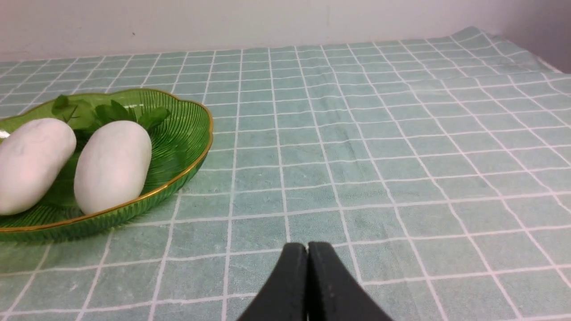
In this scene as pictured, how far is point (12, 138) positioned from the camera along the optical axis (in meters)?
0.369

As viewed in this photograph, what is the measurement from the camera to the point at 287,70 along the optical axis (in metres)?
0.633

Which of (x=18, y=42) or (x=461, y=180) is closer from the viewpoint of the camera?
(x=461, y=180)

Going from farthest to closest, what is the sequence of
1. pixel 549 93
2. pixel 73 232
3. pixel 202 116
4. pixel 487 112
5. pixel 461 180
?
pixel 549 93 → pixel 487 112 → pixel 202 116 → pixel 461 180 → pixel 73 232

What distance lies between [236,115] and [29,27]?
1.473 ft

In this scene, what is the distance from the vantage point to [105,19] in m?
0.692

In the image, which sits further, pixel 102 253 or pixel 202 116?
pixel 202 116

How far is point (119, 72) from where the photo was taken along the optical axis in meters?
0.651

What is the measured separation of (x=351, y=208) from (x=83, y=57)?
1.952 feet

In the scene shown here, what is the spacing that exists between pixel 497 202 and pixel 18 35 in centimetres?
77.7

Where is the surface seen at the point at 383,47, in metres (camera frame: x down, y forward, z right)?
(-0.210, 0.709, 0.157)

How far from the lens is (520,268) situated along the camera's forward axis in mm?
295

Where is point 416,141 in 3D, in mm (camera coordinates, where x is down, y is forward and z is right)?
(-29, 447, 135)

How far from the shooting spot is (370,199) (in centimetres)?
36.3

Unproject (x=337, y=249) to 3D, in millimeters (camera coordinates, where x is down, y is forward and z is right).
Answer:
(64, 314, 34)

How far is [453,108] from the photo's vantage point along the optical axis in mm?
509

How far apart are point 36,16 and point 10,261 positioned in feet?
1.756

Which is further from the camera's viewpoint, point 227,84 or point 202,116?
point 227,84

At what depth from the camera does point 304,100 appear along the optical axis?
543mm

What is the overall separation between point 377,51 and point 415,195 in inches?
15.61

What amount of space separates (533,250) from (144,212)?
317mm

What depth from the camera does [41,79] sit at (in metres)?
0.635

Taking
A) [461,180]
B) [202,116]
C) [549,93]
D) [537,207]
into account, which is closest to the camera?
[537,207]
